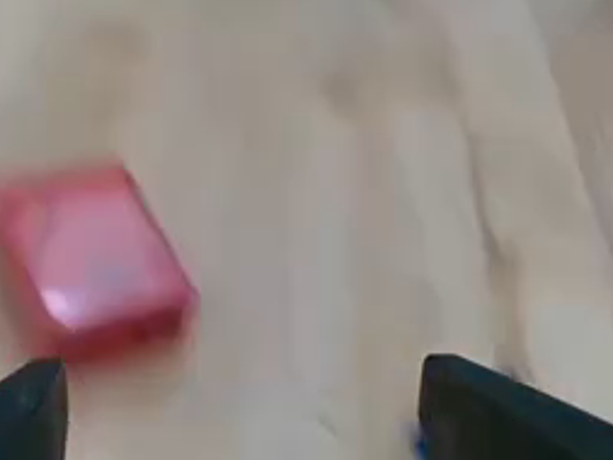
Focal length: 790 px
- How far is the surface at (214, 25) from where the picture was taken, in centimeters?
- around 35.1 cm
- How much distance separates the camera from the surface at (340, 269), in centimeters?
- around 27.0 cm
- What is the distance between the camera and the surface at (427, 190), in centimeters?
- around 30.9 cm
